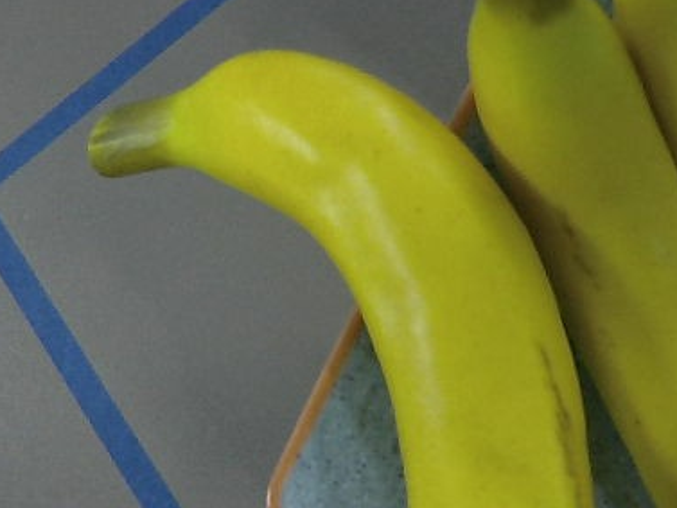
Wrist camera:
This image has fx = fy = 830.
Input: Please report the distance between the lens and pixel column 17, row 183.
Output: Maybe 30.3 centimetres.
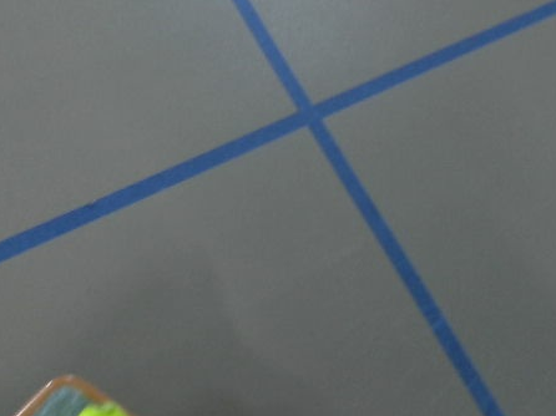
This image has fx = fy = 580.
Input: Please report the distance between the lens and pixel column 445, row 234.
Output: Maybe 33.4 centimetres.
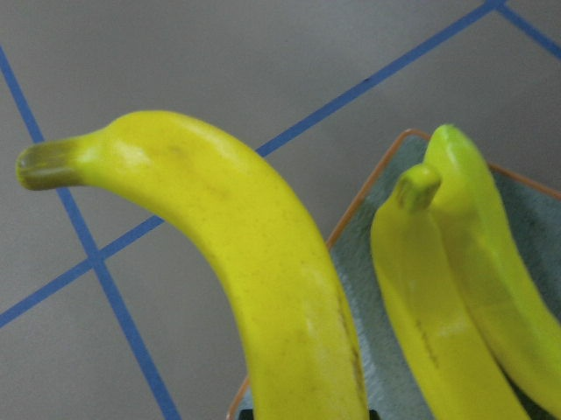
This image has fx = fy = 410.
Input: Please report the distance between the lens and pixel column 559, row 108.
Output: Maybe 31.0 centimetres.
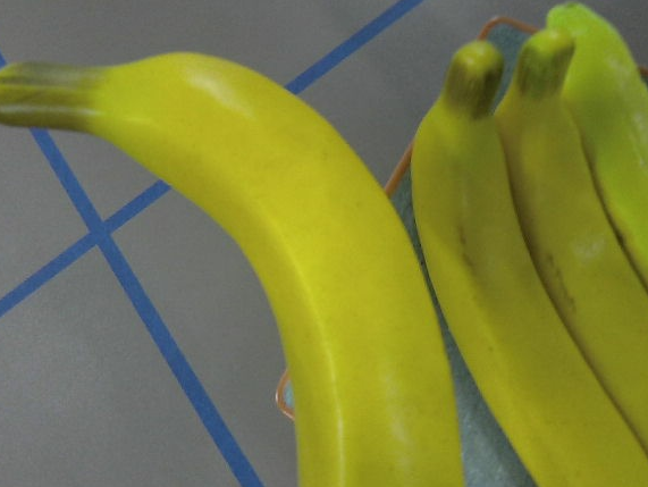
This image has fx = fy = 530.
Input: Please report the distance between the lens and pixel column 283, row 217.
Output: Maybe 11.5 centimetres.
